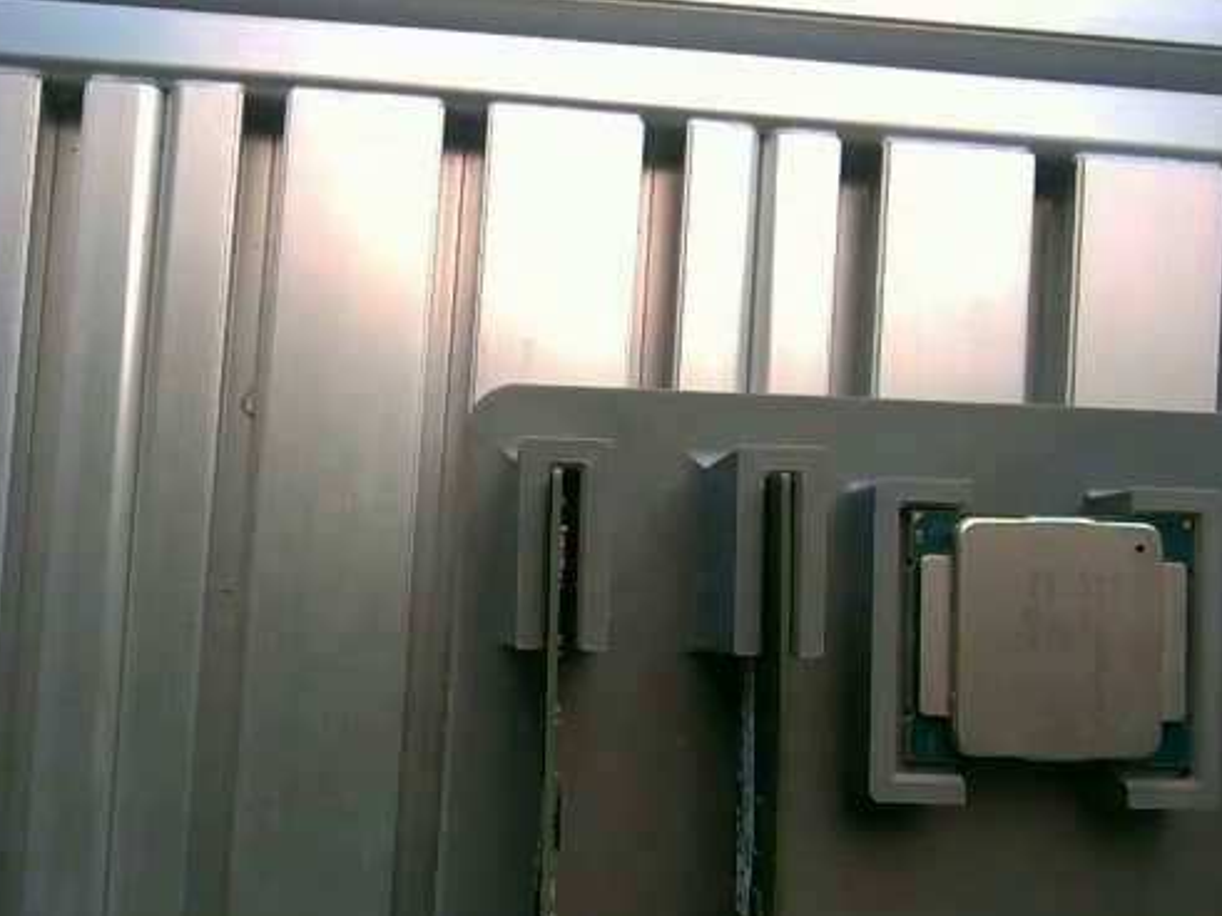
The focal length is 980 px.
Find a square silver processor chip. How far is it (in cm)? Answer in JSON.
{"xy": [1056, 593], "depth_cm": 17.2}
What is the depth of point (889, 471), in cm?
18.7
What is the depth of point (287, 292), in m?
0.191
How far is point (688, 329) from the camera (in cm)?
19.4
